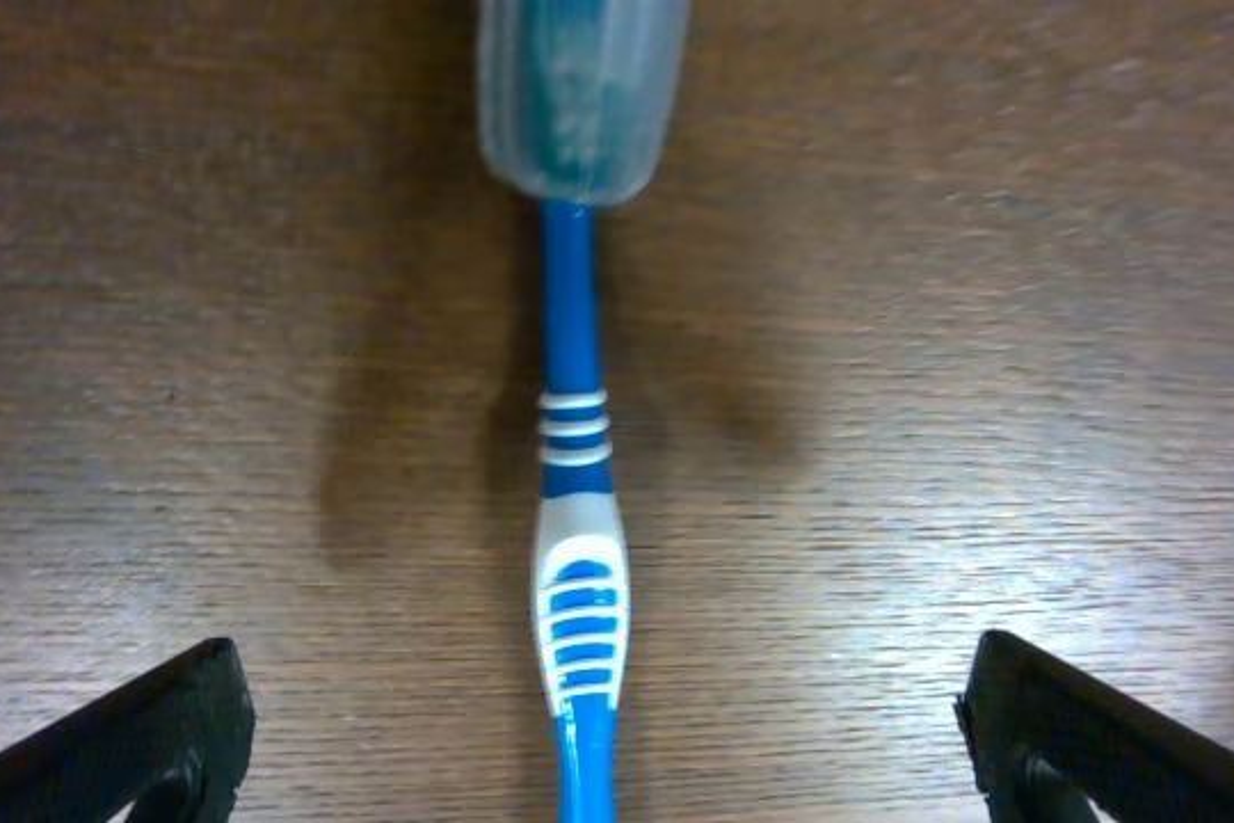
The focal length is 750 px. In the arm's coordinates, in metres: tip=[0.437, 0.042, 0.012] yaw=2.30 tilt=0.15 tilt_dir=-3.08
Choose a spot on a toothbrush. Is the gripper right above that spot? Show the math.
Toothbrush: pixel (579, 56)
Where the gripper would land: (601, 636)
Error right in the picture ~ -0.003 m
Error up in the picture ~ 0.073 m
Picture right, in the arm's axes = (cos(yaw), sin(yaw)) = (cos(2.30), sin(2.30)) = (-0.666, 0.746)
Picture up, in the arm's axes = (-sin(yaw), cos(yaw)) = (-0.746, -0.666)
Move = error right * picture right + error up * picture up = -0.003 * (-0.666, 0.746) + 0.073 * (-0.746, -0.666) = (-0.052, -0.051) m
New position = tip + move = (0.437, 0.042) + (-0.052, -0.051) = (0.385, -0.009) m
Length of the move = sqrt((-0.052)**2 + (-0.051)**2) = 0.073 m
Lined up (within 0.02 m)? 0.073 >= 0.02, so no
